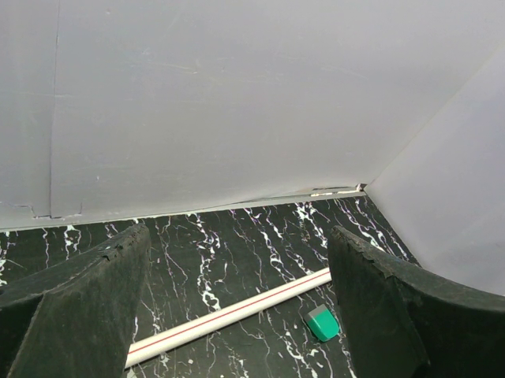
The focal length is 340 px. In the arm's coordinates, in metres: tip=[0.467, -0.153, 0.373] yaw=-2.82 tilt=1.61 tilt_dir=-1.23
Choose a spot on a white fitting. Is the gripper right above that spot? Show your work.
White fitting: at (164, 342)
Spot straight below the gripper: below the picture
Error right in the picture ≈ 0.039 m
Error up in the picture ≈ 0.069 m
Picture right, in the arm's axes = (cos(yaw), sin(yaw)) = (cos(-2.82), sin(-2.82)) = (-0.949, -0.316)
Picture up, in the arm's axes = (-sin(yaw), cos(yaw)) = (0.316, -0.949)
Move = error right × picture right + error up × picture up = 0.039 × (-0.949, -0.316) + 0.069 × (0.316, -0.949) = (-0.015, -0.078) m
Goal = tip + move = (0.467, -0.153) + (-0.015, -0.078) = (0.452, -0.231) m
Length of the move = √((-0.015)² + (-0.078)²) = 0.079 m
Lined up (within 0.02 m)? 0.079 ≥ 0.02, so no
